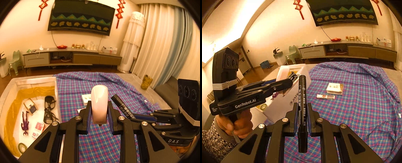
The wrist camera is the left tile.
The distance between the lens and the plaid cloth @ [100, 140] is 8.6in.
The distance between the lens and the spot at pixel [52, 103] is 11.8in.
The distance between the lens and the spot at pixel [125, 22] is 61.6in.
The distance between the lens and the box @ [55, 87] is 9.1in.
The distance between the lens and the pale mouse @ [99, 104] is 4.1in.
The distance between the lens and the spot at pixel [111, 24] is 55.2in.
